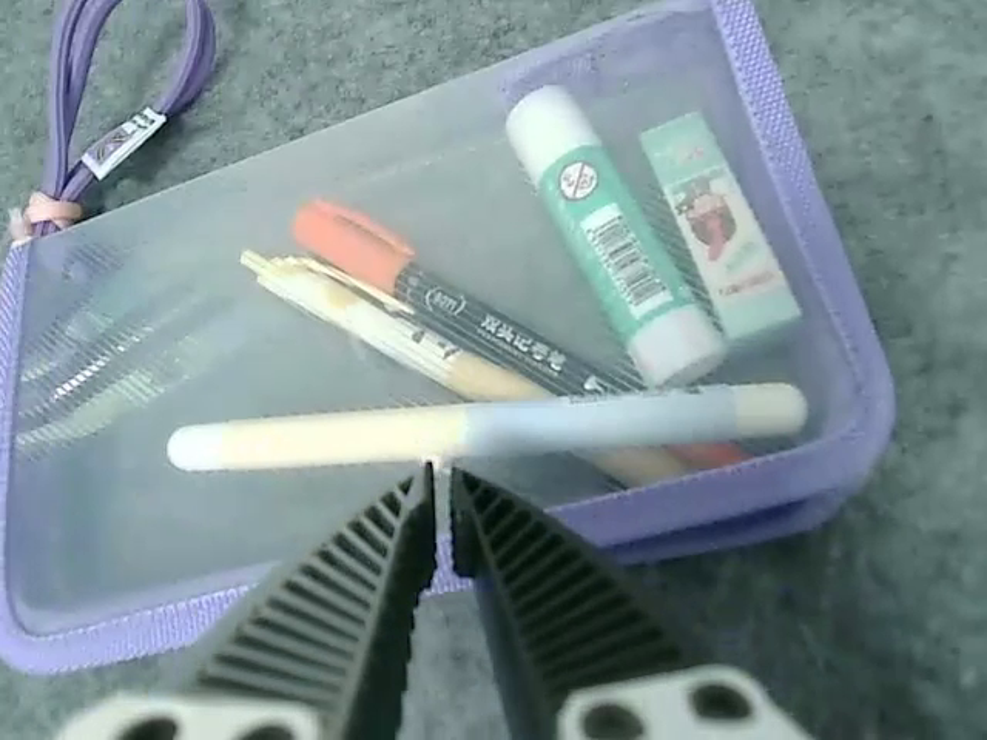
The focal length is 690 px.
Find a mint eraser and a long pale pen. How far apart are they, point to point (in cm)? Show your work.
Mint eraser: at (717, 225), depth ~ 16.8 cm
Long pale pen: at (477, 427), depth ~ 14.5 cm
Difference in the image plane ~ 7.4 cm
Depth difference = 16.8 - 14.5 = 2.3 cm
Distance = sqrt(difference in the image plane**2 + depth difference**2) = sqrt(7.4**2 + 2.3**2) = 7.7 cm
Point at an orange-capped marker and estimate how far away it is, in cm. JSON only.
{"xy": [446, 315], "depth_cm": 18.4}
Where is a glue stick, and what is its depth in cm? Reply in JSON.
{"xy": [608, 232], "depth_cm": 16.7}
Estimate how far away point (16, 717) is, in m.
0.17
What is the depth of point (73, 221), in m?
0.23
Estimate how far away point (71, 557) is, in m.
0.19
